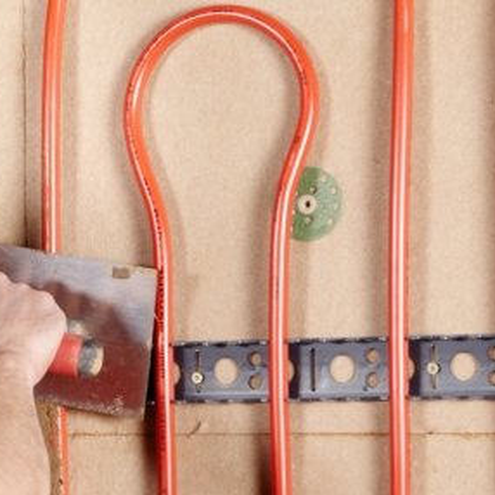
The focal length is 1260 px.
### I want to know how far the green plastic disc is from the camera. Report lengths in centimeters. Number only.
107.5

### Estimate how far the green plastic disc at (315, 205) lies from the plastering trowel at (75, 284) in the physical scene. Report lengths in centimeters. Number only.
21.7

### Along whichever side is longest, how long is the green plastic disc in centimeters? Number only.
6.0

